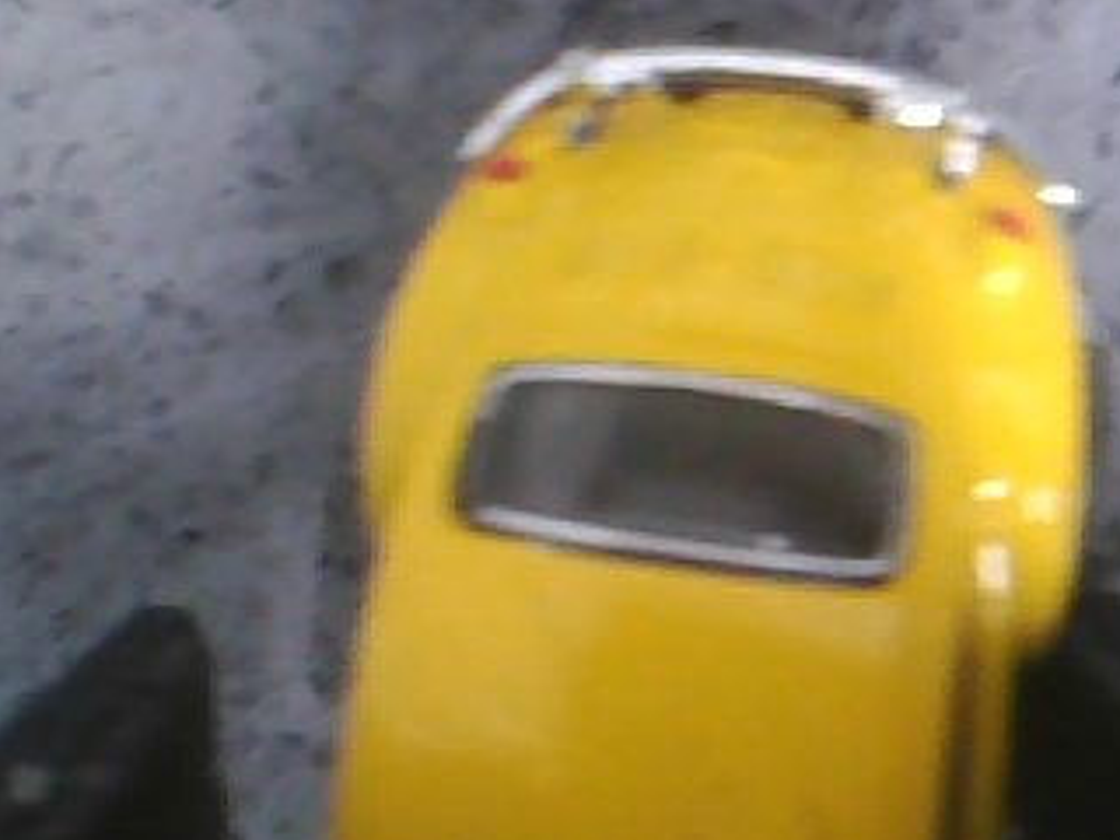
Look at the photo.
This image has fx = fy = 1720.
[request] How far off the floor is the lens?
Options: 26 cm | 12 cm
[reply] 12 cm
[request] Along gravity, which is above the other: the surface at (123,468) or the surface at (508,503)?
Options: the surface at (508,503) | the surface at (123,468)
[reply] the surface at (508,503)
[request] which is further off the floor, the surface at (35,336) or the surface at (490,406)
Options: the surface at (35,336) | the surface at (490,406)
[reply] the surface at (490,406)
